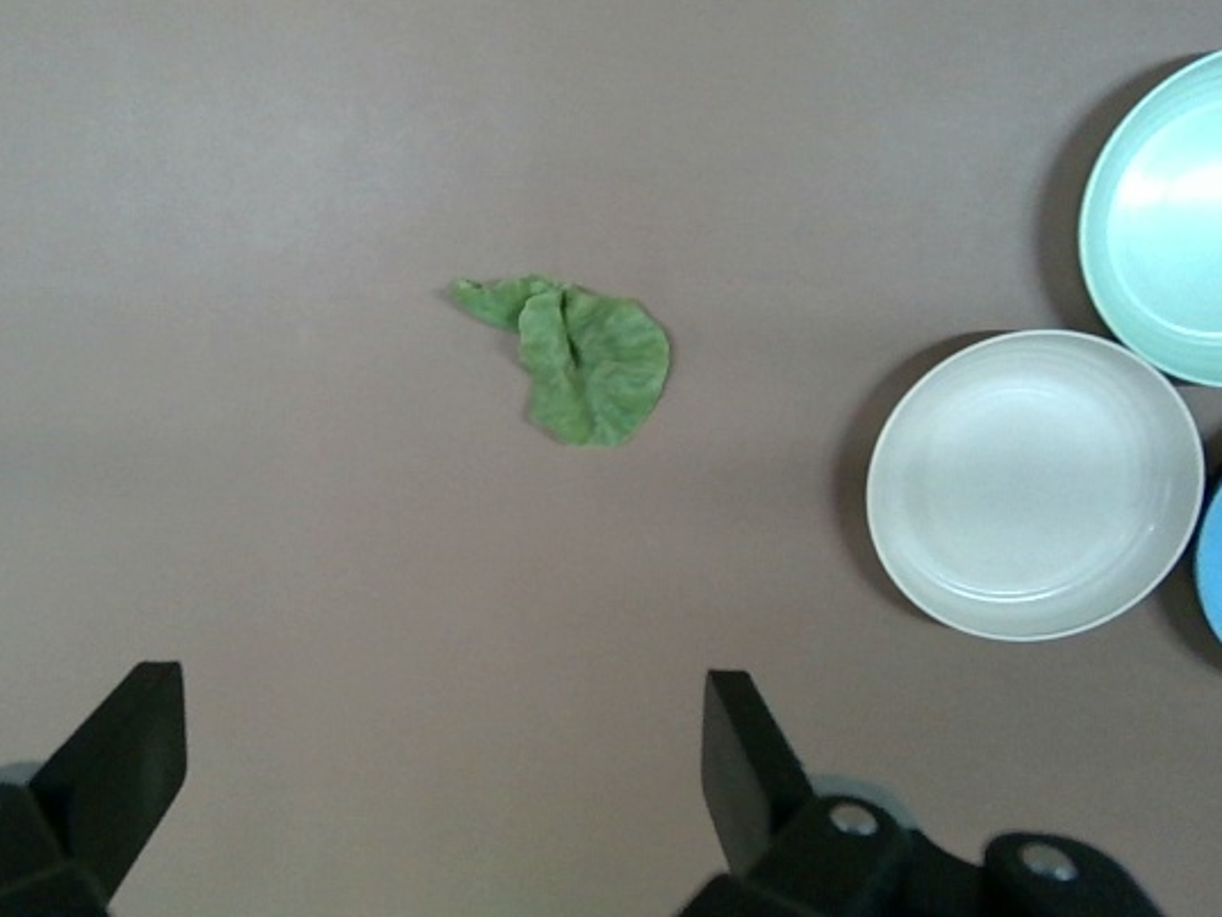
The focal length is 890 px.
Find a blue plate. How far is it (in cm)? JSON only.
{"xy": [1154, 194], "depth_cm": 52.2}
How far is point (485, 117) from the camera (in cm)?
55.4
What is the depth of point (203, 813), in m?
0.651
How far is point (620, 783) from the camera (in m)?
0.618
